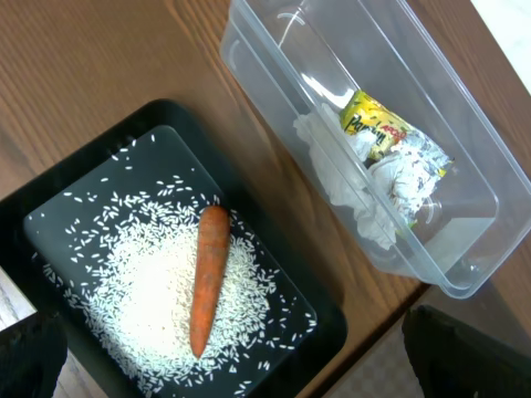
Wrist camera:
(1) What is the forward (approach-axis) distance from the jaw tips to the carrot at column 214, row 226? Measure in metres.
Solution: 0.198 metres
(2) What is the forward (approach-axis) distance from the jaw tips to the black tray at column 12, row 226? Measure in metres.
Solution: 0.182 metres
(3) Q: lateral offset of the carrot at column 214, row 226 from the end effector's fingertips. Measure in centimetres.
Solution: left: 1.5 centimetres
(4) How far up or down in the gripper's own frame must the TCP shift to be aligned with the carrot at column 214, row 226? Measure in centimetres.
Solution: down: 8.5 centimetres
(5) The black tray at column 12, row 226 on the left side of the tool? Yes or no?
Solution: yes
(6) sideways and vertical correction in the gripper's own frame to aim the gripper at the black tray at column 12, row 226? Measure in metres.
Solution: left: 0.180 metres, down: 0.076 metres
